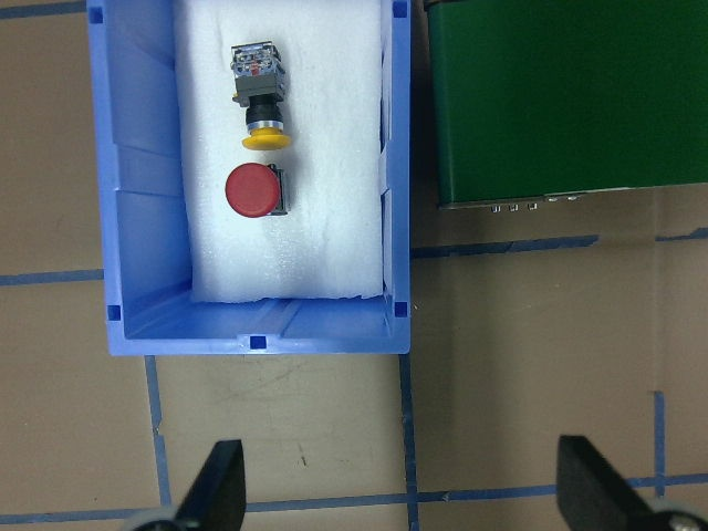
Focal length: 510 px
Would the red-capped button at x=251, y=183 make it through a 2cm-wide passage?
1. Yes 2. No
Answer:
2.
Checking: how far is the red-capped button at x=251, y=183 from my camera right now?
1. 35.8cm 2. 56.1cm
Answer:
1.
